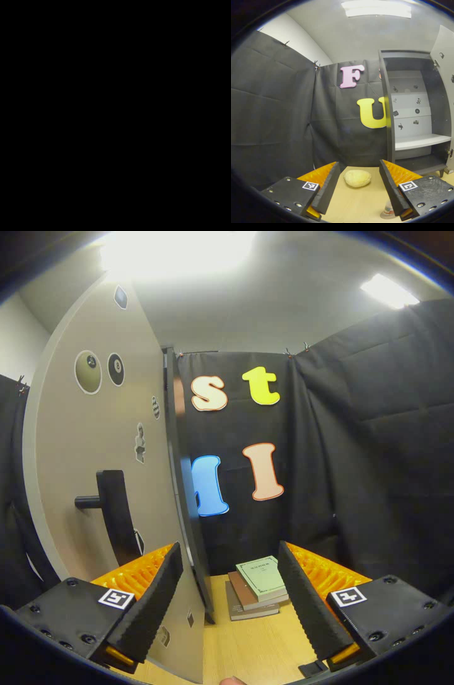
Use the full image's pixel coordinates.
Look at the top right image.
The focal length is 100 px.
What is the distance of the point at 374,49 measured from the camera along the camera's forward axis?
1945mm

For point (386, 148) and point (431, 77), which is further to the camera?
point (386, 148)

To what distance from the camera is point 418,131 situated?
0.574 metres

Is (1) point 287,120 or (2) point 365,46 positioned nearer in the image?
(1) point 287,120

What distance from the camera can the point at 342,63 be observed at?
1167mm

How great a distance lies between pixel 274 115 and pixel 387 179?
33.36 inches

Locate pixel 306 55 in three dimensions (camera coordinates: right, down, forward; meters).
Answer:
(-0.738, -1.179, 1.512)

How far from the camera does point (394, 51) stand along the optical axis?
0.463m

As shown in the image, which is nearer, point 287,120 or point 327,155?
point 287,120

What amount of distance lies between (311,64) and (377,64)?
0.878 metres

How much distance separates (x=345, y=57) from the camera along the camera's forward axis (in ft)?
8.049

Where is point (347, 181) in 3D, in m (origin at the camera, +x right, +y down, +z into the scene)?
(0.005, 0.513, 0.495)

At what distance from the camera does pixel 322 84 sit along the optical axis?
114.2 cm

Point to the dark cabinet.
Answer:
[389, 124]

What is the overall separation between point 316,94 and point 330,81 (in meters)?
0.234

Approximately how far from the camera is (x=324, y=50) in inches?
85.06

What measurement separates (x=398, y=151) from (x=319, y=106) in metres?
0.905

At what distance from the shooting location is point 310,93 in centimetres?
112.8
